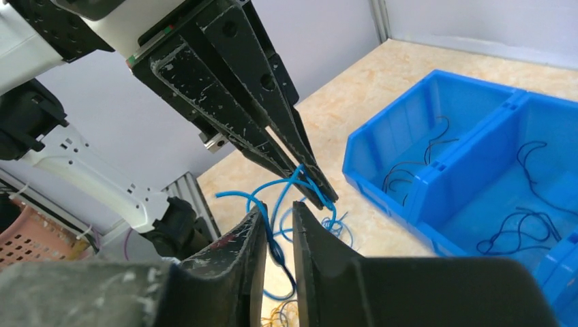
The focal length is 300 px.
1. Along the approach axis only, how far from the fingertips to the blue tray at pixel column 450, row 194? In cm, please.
Approx. 14.7 centimetres
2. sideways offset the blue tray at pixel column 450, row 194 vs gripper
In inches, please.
8.9 inches right
